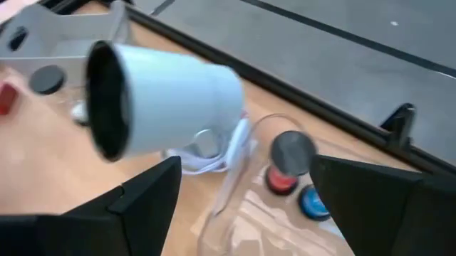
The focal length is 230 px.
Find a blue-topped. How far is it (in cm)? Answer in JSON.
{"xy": [313, 203], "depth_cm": 28.9}
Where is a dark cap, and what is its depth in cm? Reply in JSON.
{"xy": [292, 150], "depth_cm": 22.9}
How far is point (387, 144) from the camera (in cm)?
31.4
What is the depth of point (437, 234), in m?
0.050
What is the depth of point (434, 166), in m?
0.298
